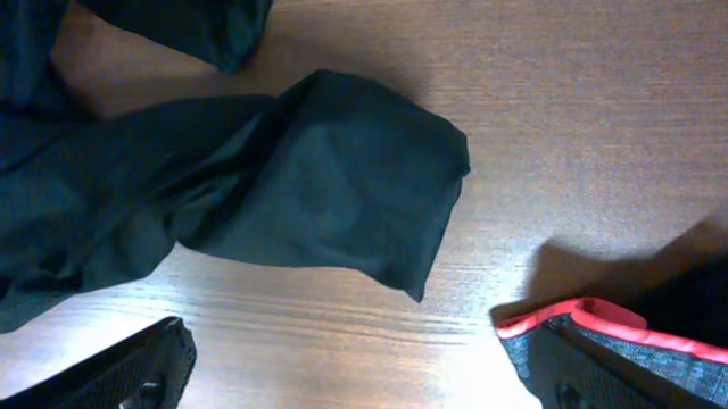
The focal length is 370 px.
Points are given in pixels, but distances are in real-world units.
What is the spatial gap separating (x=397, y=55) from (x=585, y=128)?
0.484 ft

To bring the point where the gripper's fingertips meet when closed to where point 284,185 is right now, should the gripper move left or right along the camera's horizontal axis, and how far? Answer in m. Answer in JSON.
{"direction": "left", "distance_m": 0.050}

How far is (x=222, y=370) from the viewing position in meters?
0.356

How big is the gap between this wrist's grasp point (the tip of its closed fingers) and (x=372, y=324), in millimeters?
239

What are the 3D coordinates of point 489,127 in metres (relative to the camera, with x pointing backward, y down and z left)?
(-0.277, -0.057, -0.097)

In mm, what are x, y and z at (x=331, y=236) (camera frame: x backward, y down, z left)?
(-257, 23, 20)

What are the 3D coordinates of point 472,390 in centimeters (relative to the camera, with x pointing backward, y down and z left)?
(-32.2, 16.5, -9.8)

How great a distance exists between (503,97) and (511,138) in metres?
0.031

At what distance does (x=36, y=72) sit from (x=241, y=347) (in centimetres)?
29.3

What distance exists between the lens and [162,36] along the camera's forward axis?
290 millimetres

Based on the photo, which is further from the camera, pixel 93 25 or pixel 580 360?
pixel 93 25

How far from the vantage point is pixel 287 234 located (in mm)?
257

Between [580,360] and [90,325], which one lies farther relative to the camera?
[90,325]

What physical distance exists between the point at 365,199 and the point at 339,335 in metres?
0.148

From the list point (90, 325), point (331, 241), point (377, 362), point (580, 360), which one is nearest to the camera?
point (580, 360)

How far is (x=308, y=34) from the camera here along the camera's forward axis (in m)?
0.282

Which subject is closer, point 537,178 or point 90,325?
point 537,178

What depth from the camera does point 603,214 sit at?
10.88 inches

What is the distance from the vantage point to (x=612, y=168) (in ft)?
0.882

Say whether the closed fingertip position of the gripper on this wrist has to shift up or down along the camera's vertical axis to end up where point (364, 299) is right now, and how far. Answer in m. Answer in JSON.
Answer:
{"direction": "down", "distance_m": 0.048}

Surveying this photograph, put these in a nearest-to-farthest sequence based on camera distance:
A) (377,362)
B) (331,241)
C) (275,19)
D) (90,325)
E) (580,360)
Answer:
(580,360) → (331,241) → (275,19) → (377,362) → (90,325)

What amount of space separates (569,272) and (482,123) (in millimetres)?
136

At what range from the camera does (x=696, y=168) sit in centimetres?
26.0

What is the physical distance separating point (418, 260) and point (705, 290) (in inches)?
8.02

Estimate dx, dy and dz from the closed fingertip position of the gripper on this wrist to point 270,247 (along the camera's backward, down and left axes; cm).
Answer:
(-16.7, -0.4, 6.4)

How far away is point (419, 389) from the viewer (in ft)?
1.081

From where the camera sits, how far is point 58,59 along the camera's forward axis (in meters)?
0.317
